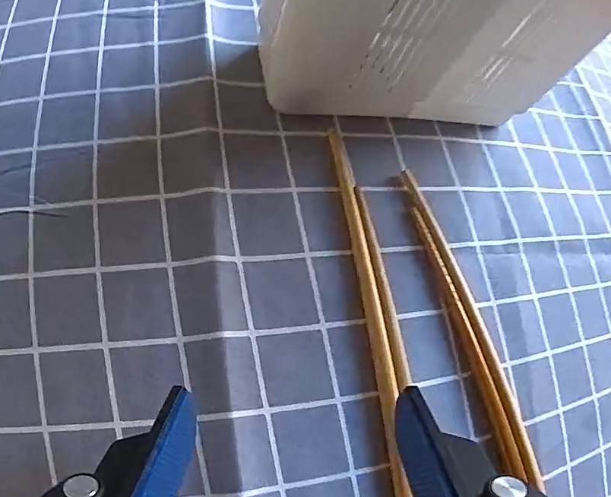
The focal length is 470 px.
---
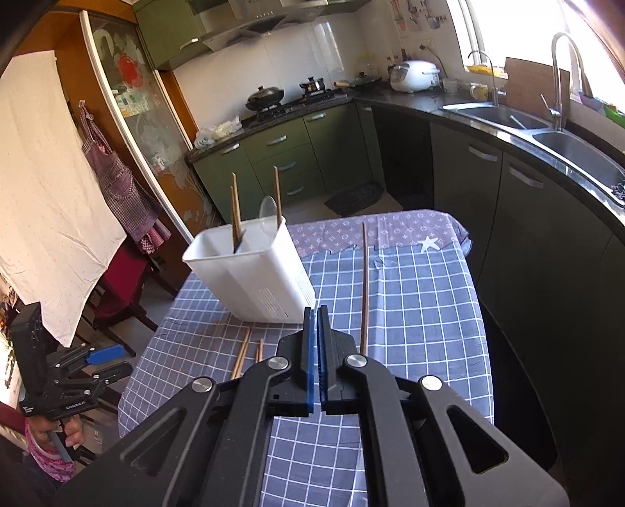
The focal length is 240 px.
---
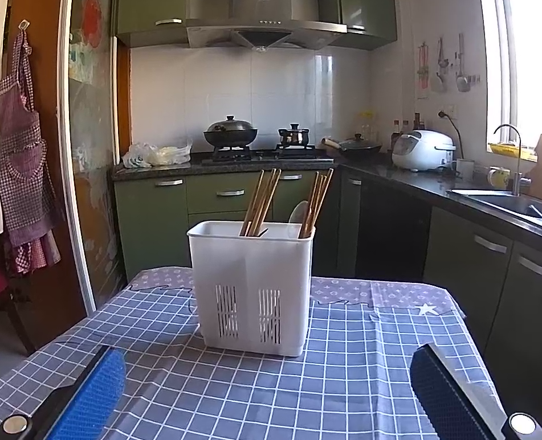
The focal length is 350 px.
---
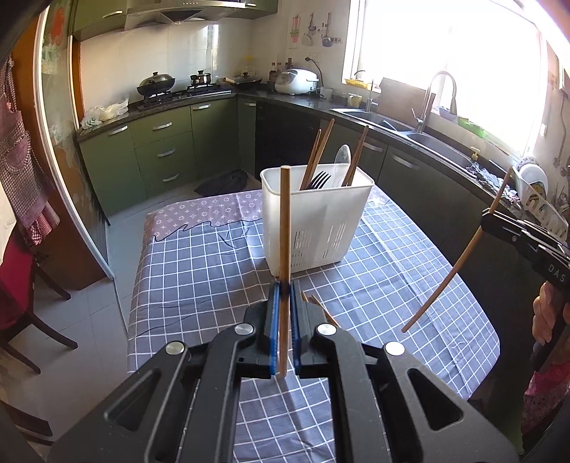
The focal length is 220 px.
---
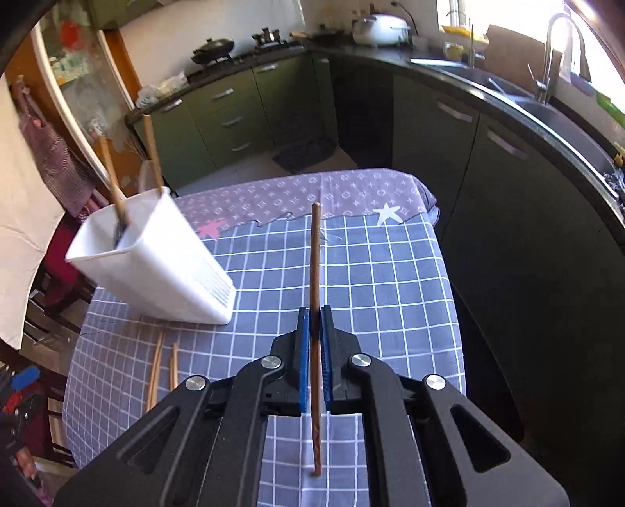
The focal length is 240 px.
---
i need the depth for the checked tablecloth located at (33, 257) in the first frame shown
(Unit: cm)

I'd estimate 15cm.

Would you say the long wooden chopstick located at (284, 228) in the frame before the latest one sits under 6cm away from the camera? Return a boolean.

False

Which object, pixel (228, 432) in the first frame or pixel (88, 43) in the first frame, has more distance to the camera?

That's pixel (88, 43) in the first frame.

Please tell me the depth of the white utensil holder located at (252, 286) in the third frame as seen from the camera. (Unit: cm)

That's 40cm.

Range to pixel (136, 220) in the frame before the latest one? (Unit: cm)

About 145cm from the camera.

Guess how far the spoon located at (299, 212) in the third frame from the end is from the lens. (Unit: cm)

Its depth is about 43cm.

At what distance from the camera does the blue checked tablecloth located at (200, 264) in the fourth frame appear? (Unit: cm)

Somewhere near 35cm.

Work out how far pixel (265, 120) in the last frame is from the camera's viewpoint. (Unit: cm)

About 148cm from the camera.

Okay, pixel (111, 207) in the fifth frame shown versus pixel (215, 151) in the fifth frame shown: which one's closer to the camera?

Pixel (111, 207) in the fifth frame shown is nearer the lens.

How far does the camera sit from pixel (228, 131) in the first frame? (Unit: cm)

19cm.

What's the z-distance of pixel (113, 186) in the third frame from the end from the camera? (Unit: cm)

Looks like 187cm.

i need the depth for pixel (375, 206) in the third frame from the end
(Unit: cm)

It's about 157cm away.

